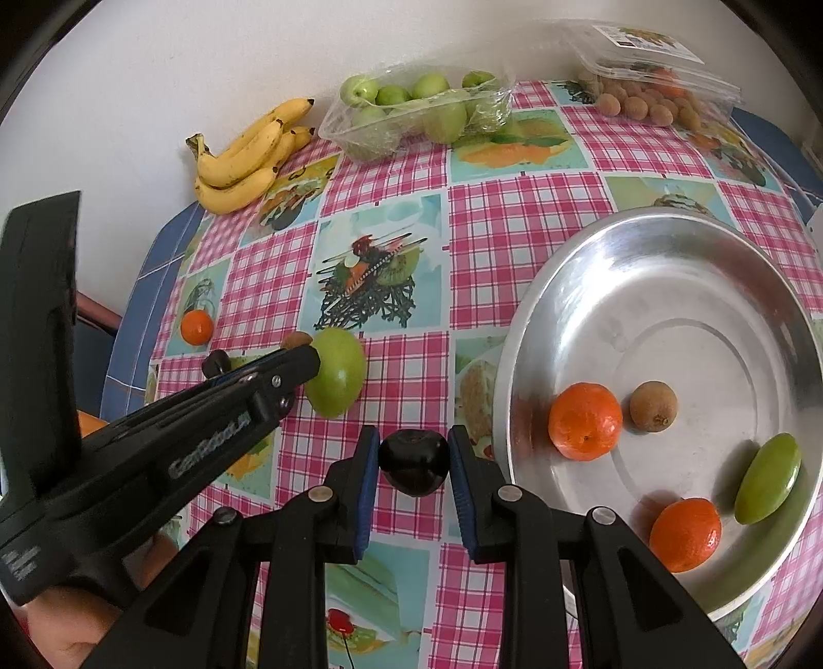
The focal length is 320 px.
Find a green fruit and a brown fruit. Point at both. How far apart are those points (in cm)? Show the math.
Green fruit: pixel (333, 391), depth: about 17.8 cm
Brown fruit: pixel (652, 405), depth: about 11.8 cm
Offset in the image plane: about 16.2 cm
Depth offset = 17.8 - 11.8 = 6.0 cm
Straight-line distance = sqrt(offset in the image plane^2 + depth offset^2) = sqrt(16.2^2 + 6.0^2) = 17.3 cm
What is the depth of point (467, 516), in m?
0.076
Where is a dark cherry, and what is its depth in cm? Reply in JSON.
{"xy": [412, 458], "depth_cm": 11.3}
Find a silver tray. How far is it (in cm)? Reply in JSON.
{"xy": [667, 296], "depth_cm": 14.6}
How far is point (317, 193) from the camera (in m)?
0.295
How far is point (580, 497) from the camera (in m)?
0.137
